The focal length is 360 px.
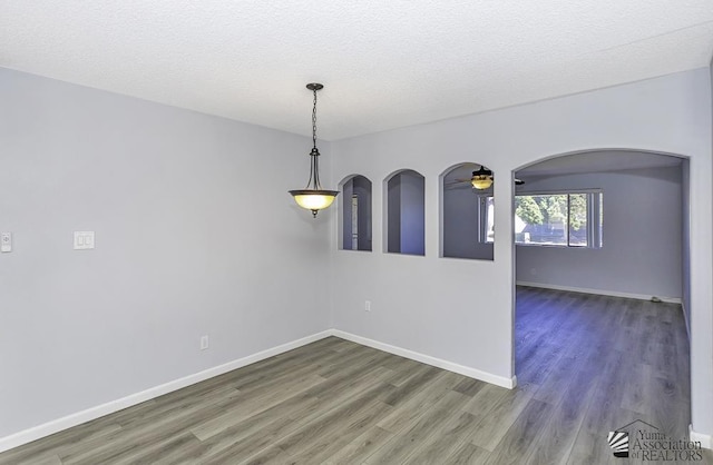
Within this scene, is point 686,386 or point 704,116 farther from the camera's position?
point 686,386

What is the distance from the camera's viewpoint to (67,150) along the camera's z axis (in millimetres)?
2752

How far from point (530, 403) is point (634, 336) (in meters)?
2.78

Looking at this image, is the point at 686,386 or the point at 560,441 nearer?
the point at 560,441

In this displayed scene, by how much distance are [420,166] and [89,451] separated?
3702 millimetres

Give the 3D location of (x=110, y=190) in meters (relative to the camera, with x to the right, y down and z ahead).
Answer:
(-2.00, -0.34, 2.97)

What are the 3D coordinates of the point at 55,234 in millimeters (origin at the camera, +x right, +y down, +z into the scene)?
(-2235, 12, 2701)

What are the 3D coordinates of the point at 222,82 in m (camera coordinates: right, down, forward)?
(-1.01, -1.12, 2.73)

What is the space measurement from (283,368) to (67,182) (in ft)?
8.35

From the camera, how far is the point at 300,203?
2.82 metres

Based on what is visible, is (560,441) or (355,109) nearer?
(560,441)

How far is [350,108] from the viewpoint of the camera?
11.1 feet

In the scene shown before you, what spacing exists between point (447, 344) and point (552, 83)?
2.60m

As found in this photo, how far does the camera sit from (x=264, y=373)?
373cm

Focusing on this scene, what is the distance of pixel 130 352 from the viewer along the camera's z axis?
308cm

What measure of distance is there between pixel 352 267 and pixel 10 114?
3.45 metres

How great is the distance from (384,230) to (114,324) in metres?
2.88

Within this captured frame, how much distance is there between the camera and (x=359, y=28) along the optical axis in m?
1.95

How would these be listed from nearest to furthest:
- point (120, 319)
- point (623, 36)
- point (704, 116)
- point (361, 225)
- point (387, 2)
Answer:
1. point (387, 2)
2. point (623, 36)
3. point (704, 116)
4. point (120, 319)
5. point (361, 225)

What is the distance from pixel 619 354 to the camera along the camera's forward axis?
165 inches

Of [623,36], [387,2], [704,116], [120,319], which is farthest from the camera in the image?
[120,319]

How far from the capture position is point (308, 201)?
9.14 ft

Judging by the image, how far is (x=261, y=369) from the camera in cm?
381
